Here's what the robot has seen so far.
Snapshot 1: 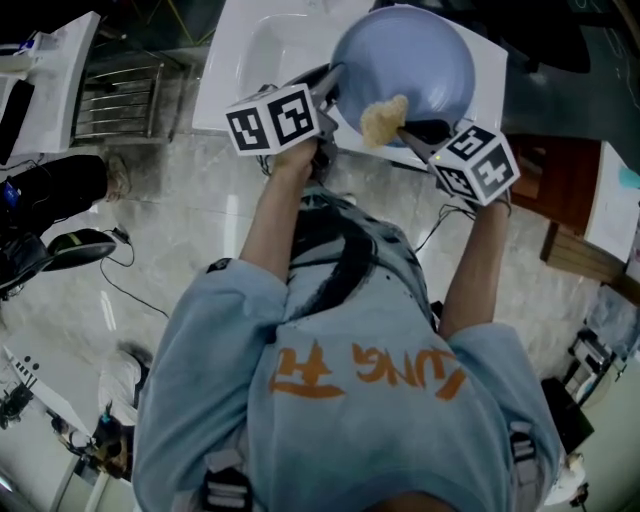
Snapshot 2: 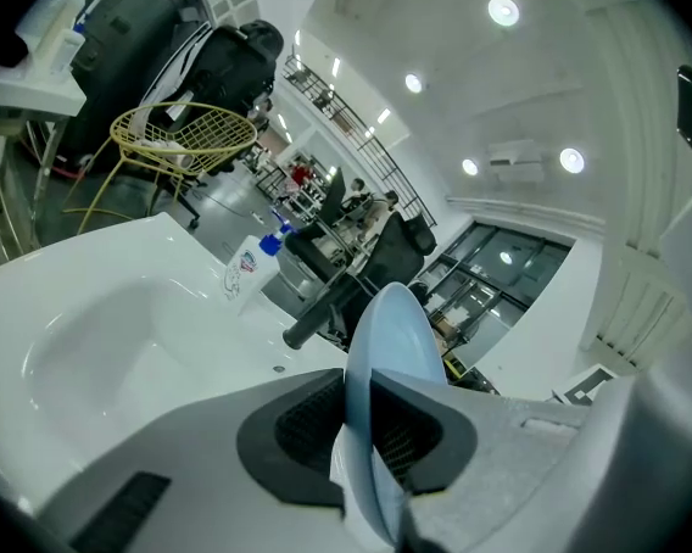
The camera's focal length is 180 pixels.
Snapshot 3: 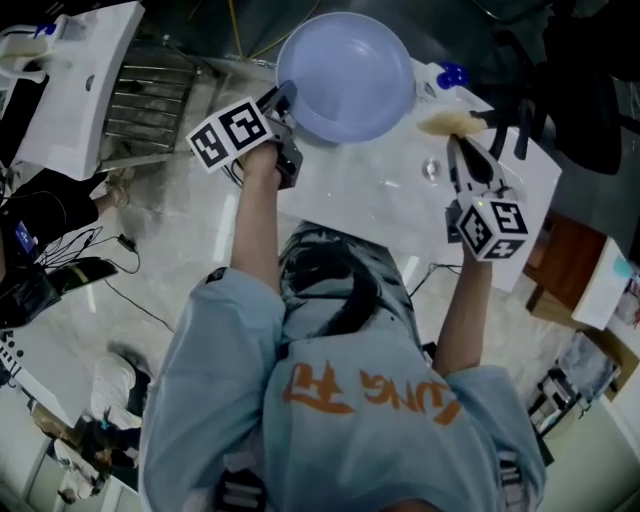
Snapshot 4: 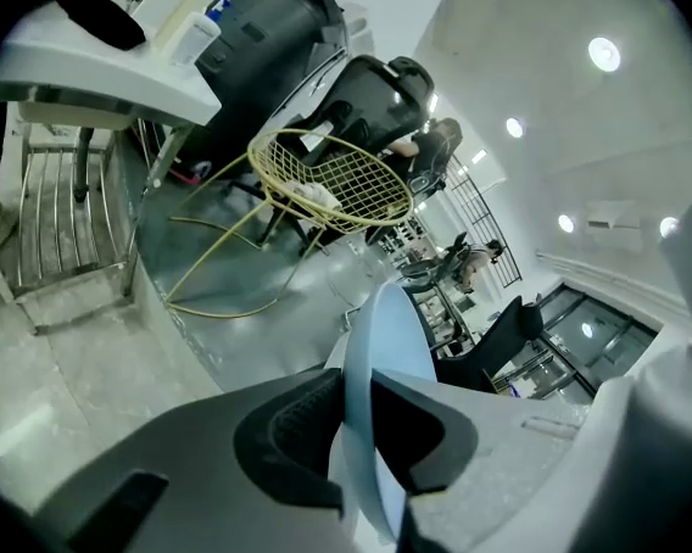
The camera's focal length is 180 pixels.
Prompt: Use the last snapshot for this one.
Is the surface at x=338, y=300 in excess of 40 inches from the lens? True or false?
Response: true

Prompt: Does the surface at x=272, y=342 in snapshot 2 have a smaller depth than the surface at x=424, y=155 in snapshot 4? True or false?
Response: true

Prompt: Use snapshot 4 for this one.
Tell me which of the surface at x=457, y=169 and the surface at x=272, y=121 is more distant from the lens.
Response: the surface at x=457, y=169

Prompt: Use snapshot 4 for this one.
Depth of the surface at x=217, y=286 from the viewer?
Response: around 24 inches

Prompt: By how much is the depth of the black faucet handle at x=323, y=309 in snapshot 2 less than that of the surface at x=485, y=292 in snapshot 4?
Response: 185 inches

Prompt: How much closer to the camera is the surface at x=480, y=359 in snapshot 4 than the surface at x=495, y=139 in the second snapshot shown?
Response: 90 inches

